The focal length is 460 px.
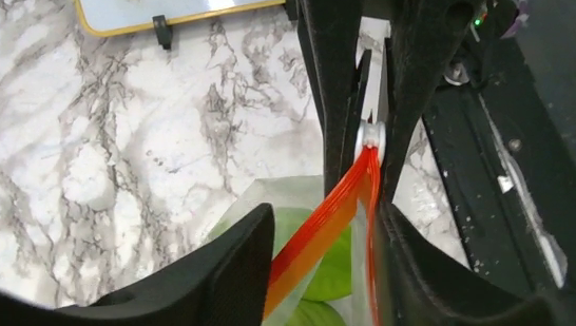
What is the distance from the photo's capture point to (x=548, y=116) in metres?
0.422

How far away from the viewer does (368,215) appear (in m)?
0.149

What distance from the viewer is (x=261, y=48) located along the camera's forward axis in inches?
20.64

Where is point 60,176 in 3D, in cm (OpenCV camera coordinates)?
(-21.8, 1.3, 47.2)

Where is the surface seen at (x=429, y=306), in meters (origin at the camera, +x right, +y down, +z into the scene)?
(0.021, 0.021, 0.065)

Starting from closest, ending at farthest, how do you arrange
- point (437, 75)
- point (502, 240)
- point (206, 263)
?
point (206, 263), point (437, 75), point (502, 240)

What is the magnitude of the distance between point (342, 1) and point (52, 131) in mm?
462

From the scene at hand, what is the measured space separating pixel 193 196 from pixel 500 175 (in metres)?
0.285

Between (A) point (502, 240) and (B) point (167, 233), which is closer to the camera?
(A) point (502, 240)

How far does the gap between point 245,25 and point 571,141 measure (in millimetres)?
377

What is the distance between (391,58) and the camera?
14.2 centimetres

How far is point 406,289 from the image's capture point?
80 millimetres

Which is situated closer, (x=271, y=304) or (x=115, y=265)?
(x=271, y=304)

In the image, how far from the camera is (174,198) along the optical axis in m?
0.441

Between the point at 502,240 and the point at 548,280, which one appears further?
the point at 502,240

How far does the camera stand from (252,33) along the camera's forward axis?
538 millimetres

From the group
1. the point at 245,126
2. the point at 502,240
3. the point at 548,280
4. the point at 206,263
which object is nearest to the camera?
the point at 206,263

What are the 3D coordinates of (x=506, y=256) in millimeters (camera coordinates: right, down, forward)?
(183, 79, 364)

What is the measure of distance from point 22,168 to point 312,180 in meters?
0.289

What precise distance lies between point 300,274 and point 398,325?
0.210 ft

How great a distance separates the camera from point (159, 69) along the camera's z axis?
52.8cm

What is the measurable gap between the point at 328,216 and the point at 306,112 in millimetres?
336

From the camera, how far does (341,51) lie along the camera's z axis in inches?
5.07
